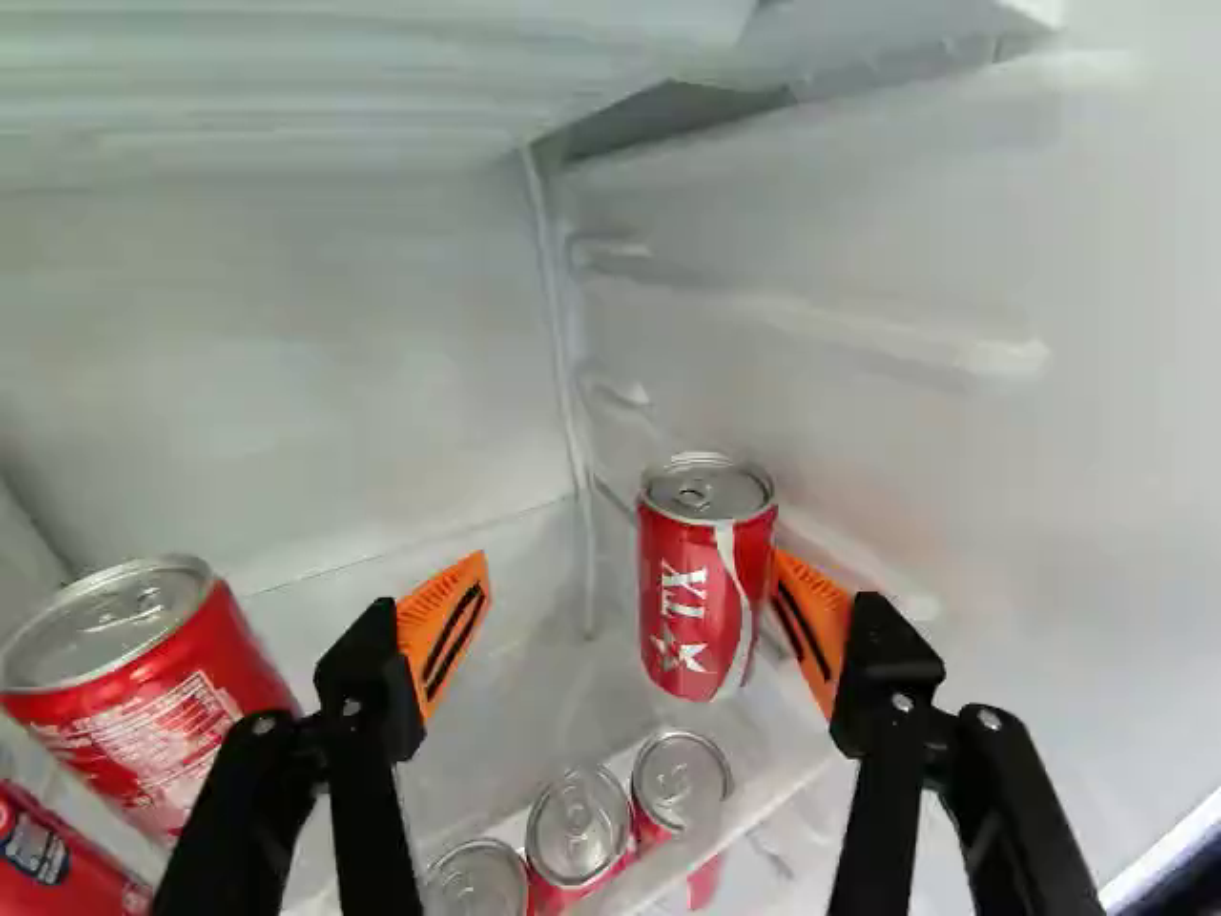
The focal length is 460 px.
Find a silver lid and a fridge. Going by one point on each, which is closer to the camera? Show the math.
Silver lid: at (579, 825), depth ~ 22.3 cm
Fridge: at (374, 281), depth ~ 27.5 cm
Compare the depths: 22.3 < 27.5
Closer to the camera: silver lid
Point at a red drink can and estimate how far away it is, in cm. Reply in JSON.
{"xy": [680, 773], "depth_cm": 24.7}
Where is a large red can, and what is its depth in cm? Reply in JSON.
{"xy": [134, 672], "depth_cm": 11.8}
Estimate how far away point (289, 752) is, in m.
0.105
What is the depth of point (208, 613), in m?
0.134
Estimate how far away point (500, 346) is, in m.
0.326
